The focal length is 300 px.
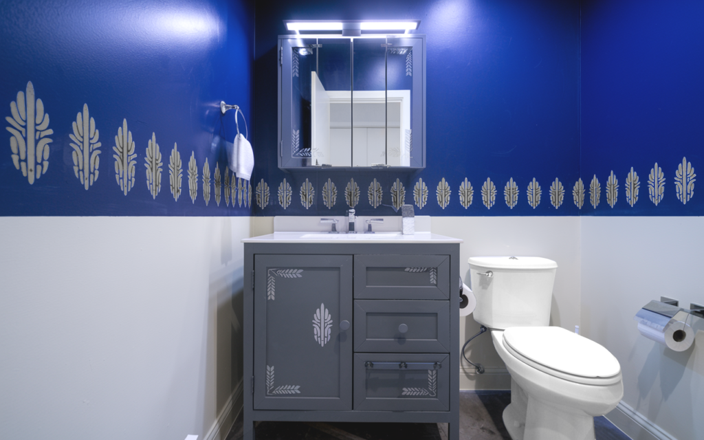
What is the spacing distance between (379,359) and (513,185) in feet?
4.22

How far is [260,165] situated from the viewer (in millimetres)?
1829

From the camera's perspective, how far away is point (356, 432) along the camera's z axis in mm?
1405

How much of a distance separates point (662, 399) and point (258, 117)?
2.39 meters

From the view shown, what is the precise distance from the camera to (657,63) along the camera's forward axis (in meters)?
1.31

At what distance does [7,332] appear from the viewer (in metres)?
0.49

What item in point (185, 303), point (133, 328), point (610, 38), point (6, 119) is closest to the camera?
point (6, 119)

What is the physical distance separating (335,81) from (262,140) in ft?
1.83

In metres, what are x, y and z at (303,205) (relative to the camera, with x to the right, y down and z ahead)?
(-0.30, -0.09, 1.84)

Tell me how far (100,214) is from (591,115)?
226cm

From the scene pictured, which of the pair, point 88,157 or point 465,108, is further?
point 465,108

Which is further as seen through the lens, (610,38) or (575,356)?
(610,38)

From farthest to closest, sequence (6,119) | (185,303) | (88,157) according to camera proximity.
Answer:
(185,303) → (88,157) → (6,119)

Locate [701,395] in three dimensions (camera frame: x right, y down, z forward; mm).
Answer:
(1296, 651, 1117)

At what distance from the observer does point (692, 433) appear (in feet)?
3.74

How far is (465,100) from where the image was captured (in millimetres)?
1812

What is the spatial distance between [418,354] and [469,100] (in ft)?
4.78

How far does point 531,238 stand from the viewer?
180cm

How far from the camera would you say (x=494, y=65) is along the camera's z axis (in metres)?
1.81

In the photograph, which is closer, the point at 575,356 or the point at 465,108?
the point at 575,356

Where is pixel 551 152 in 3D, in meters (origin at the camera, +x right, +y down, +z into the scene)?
(1.19, -0.40, 1.80)

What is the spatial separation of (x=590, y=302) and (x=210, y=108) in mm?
2186

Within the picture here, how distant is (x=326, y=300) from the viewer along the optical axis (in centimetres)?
124
